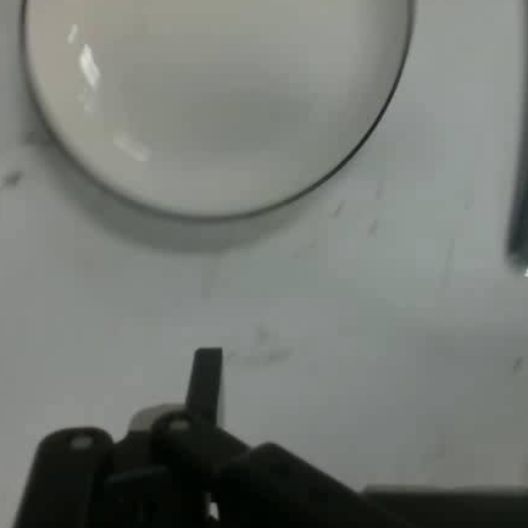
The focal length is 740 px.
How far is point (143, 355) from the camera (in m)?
0.359
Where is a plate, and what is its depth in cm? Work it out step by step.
Pixel: (212, 79)
Endpoints: (29, 81), (396, 81)
Apparent size = 396 − 29 = 367 px
Actual size ≈ 17.1 cm
Distance = focal length × actual size ÷ apparent size = 740 × 17.1 ÷ 367 = 34.5 cm
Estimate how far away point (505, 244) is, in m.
0.343
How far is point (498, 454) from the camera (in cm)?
34.4
